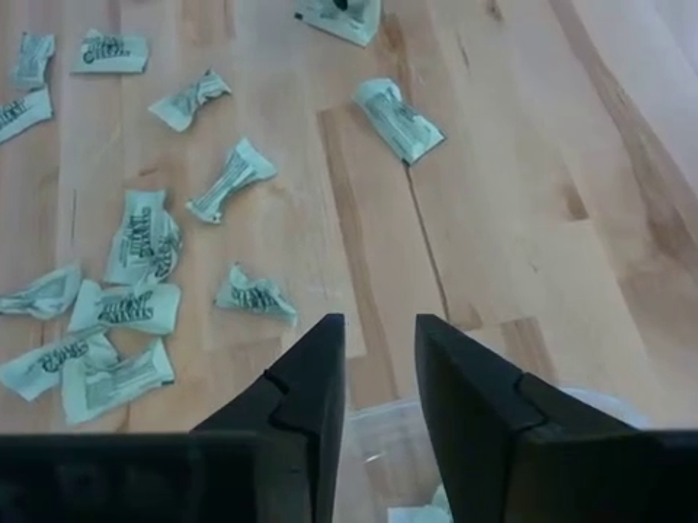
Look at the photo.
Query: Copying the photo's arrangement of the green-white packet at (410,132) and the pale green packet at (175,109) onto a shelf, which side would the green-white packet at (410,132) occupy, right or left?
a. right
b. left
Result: a. right
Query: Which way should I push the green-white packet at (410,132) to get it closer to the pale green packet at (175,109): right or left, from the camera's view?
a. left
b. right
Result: a. left
